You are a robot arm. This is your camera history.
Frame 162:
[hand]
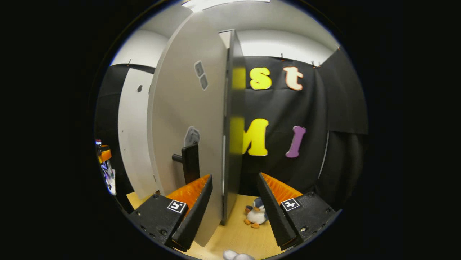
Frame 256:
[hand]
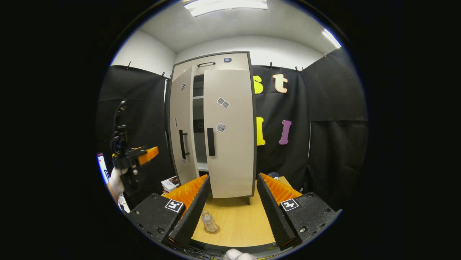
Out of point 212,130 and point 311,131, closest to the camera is point 212,130.
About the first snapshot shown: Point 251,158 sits 0.829 meters from the camera.
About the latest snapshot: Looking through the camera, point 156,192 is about 0.732 meters away.
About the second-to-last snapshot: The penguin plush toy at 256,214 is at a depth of 0.415 meters.
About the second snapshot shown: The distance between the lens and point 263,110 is 1.001 meters.
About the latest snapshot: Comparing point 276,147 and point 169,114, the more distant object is point 276,147.
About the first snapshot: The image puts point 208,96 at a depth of 0.208 meters.
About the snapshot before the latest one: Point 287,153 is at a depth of 0.776 meters.
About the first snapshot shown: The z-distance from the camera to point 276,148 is 0.785 meters.
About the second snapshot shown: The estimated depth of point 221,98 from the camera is 0.488 meters.
